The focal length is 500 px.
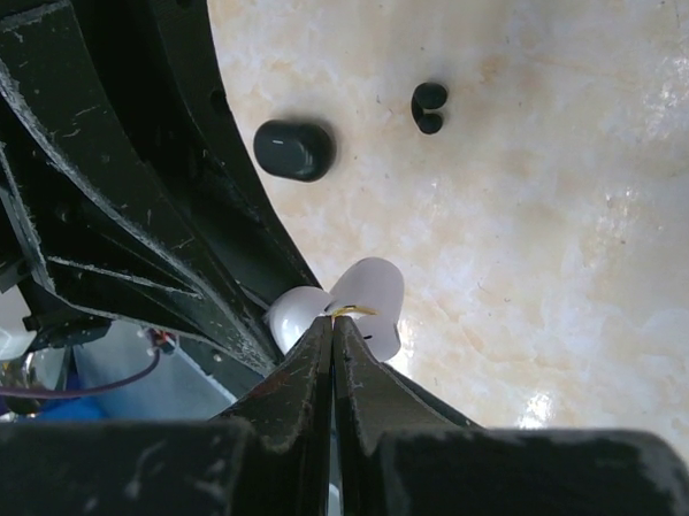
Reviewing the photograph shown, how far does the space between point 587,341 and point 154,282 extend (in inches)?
8.40

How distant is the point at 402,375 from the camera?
353mm

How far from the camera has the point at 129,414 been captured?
2.511 feet

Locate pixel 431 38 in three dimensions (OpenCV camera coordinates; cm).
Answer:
(4.6, -11.7, 26.2)

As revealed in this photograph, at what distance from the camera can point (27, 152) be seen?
0.124m

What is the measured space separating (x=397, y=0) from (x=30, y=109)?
0.218 meters

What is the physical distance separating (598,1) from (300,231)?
239 mm

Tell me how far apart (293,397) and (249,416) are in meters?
0.012

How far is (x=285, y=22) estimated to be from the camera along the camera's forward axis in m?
0.327

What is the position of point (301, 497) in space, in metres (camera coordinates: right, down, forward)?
(-0.005, 0.027, 0.055)

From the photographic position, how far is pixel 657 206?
0.215 metres

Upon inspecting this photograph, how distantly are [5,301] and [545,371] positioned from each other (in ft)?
1.414

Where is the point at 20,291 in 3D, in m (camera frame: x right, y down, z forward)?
(-0.285, 0.029, 0.436)

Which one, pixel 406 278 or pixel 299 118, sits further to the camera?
pixel 299 118

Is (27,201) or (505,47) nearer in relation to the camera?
(27,201)

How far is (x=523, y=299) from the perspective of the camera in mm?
272

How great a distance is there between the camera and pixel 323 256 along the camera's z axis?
1.217ft

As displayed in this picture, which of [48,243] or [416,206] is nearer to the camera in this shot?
[48,243]

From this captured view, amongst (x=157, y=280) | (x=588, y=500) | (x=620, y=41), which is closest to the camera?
(x=588, y=500)

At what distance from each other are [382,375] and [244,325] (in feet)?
0.225

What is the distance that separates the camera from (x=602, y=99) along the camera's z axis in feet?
0.714

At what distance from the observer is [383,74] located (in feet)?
0.947

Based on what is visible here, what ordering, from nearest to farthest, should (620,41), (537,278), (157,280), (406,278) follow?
(157,280) < (620,41) < (537,278) < (406,278)
